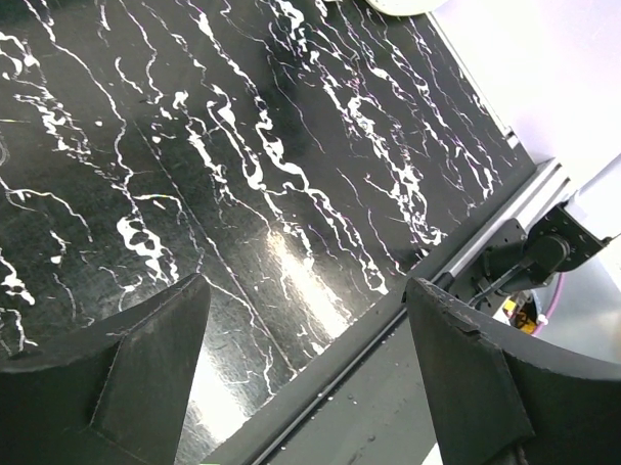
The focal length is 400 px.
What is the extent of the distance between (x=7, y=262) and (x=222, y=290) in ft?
0.533

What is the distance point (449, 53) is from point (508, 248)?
0.344 m

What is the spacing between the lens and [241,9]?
1.524 feet

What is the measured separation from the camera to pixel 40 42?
34.8cm

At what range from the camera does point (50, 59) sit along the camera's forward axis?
0.348 meters

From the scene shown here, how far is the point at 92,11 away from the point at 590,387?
18.49 inches

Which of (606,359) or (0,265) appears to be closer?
(0,265)

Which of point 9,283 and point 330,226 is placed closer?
point 9,283

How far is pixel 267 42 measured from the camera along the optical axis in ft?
1.538

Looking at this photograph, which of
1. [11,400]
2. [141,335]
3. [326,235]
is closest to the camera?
[11,400]

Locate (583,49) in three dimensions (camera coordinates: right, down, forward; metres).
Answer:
(0.421, -0.283, 0.604)

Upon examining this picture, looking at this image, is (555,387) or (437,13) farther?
(437,13)

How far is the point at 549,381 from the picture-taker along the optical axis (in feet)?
0.191

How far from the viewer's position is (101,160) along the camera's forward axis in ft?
1.130

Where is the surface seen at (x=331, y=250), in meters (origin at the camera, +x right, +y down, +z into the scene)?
(0.023, 0.020, 0.428)

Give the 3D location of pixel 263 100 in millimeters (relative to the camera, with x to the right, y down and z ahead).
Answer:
(-52, -146, 442)

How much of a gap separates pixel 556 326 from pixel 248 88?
53.1 cm

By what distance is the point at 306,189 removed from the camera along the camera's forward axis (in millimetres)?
436

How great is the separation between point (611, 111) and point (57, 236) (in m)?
0.766

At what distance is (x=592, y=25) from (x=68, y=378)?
768mm

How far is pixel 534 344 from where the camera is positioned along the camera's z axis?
3.25 inches

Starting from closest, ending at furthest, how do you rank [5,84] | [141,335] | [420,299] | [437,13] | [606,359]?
[141,335] → [420,299] → [5,84] → [606,359] → [437,13]

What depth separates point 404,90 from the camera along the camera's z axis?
561 mm
